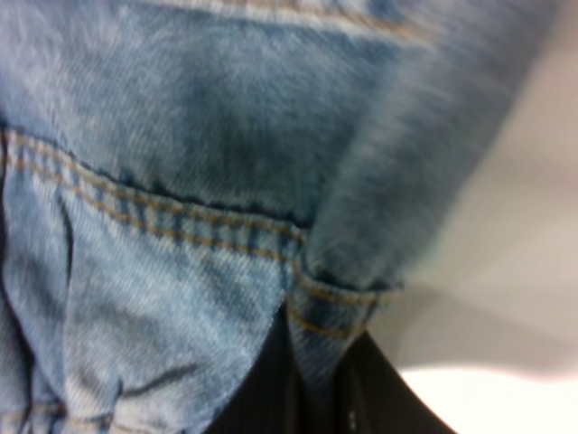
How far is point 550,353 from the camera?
10.6 cm

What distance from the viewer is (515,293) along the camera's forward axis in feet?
0.343

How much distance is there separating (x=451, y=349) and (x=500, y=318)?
0.012 metres

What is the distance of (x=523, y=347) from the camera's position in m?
0.108

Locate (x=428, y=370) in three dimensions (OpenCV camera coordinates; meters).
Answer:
(0.029, 0.032, 0.117)

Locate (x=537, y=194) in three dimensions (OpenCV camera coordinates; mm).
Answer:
(44, -4, 98)

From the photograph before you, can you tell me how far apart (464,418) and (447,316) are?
0.95 inches

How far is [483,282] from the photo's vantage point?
0.349ft

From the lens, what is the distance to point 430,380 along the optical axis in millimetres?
117

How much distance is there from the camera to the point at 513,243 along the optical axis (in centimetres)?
10.2

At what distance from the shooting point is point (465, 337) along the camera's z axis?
0.111m

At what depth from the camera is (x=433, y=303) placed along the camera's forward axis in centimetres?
11.2

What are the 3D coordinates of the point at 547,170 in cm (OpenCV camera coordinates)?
(4.5, -0.8, 9.6)

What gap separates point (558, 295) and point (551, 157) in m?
0.026

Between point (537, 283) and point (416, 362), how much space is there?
0.099 feet

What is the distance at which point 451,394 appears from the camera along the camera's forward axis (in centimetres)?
11.7

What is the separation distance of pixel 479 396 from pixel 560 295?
0.092 ft
